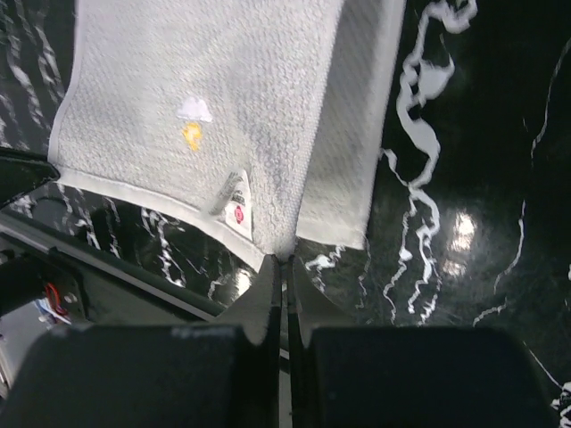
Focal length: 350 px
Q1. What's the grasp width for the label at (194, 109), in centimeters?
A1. 1.4 cm

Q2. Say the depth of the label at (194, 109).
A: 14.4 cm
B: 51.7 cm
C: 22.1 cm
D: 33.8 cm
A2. C

